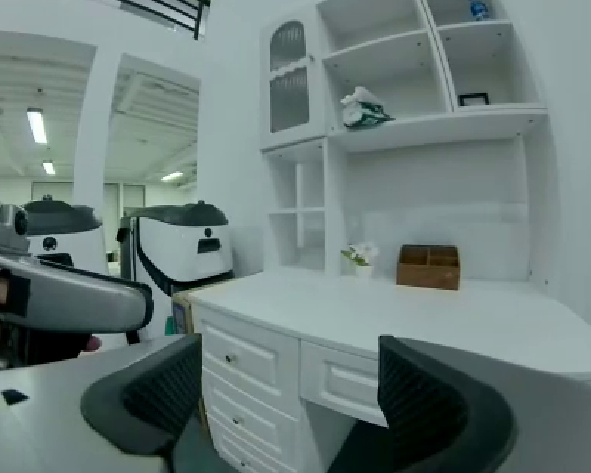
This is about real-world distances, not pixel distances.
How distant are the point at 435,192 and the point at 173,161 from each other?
4413 mm

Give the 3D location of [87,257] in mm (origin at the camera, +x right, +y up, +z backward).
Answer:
(-865, -98, -723)

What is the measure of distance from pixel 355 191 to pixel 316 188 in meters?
0.19

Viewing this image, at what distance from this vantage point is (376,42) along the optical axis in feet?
1.94

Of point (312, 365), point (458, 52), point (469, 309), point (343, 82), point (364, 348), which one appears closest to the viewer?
point (364, 348)

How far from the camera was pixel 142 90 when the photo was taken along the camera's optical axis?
184.9 centimetres

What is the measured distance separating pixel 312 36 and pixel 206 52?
1676mm

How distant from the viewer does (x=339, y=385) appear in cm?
37.7

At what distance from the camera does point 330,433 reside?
575 millimetres

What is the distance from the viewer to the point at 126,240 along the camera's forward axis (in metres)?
1.10

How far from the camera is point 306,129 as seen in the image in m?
0.75

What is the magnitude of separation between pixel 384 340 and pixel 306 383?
420 millimetres

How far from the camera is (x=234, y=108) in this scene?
144.3 cm

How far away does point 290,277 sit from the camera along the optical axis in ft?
2.69

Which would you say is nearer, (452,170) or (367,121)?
(367,121)

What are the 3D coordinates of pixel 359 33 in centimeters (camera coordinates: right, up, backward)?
(31.7, 95.8, -81.3)

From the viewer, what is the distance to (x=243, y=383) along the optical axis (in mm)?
519

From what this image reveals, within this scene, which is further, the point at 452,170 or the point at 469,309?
the point at 452,170

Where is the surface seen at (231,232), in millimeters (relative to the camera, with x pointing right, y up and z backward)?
(-449, 24, -1523)

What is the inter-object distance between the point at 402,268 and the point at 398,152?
19.11 inches

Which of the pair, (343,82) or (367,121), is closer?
(367,121)

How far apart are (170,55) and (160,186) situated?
3.52m

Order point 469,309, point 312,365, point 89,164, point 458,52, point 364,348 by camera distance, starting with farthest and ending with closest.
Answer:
point 89,164 > point 458,52 > point 469,309 > point 312,365 > point 364,348
